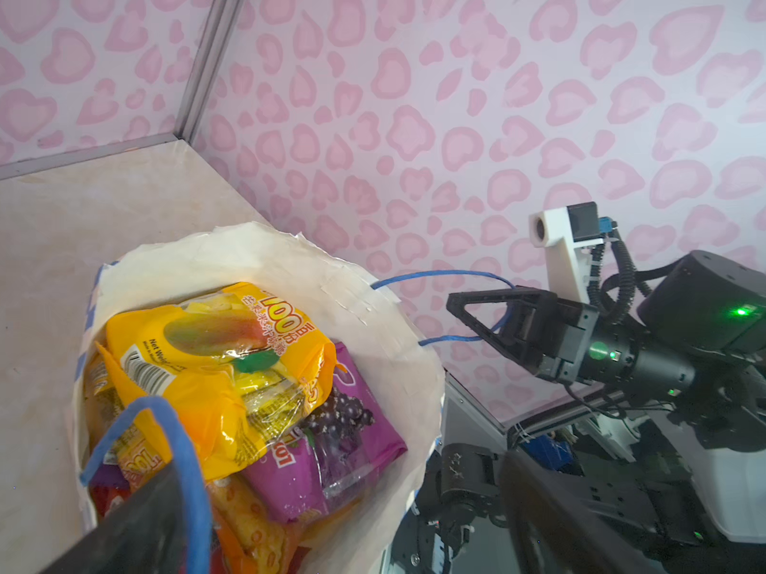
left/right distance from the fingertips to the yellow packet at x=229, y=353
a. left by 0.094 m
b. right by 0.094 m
a

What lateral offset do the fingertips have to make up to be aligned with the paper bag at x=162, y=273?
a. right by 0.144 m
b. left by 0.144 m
b

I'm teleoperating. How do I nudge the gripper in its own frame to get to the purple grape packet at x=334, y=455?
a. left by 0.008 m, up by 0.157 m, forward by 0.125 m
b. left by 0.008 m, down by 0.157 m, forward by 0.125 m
b

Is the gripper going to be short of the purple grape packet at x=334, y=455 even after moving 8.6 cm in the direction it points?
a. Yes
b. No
a

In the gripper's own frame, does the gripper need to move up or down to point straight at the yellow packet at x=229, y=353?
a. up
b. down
b

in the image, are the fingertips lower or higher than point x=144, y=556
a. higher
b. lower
a

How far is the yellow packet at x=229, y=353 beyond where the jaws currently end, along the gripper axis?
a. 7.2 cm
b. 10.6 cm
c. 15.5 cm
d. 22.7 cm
c

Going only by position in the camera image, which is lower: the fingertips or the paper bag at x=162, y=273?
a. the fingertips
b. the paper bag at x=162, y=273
a

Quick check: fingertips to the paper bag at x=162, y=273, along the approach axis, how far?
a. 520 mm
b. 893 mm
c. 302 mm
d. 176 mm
d

